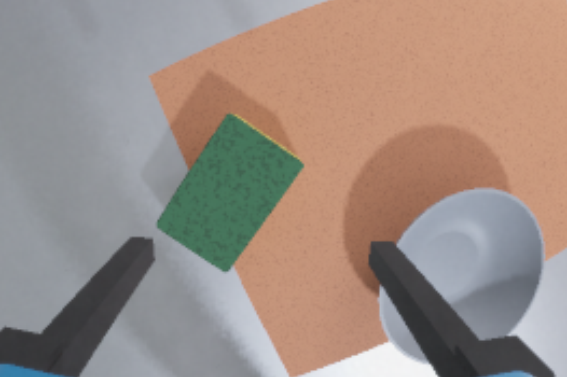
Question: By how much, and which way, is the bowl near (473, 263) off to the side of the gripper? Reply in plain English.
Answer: The lateral move that lines the hand up with the bowl near (473, 263) is 7.9 inches right.

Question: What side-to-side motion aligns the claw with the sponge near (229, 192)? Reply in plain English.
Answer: The left/right displacement of the sponge near (229, 192) relative to the tool tip is 0.9 inches left.

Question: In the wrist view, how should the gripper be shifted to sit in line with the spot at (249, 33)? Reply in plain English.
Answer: The horizontal and vertical correction to target the spot at (249, 33) is 0.4 inches left and 5.1 inches up.

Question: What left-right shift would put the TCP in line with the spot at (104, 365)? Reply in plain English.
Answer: Taken left-right from the claw, the spot at (104, 365) is located 6.7 inches left.

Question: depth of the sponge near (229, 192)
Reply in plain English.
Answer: Along the camera's viewing axis, the sponge near (229, 192) is 11.0 inches out.

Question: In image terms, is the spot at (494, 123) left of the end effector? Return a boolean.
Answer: False

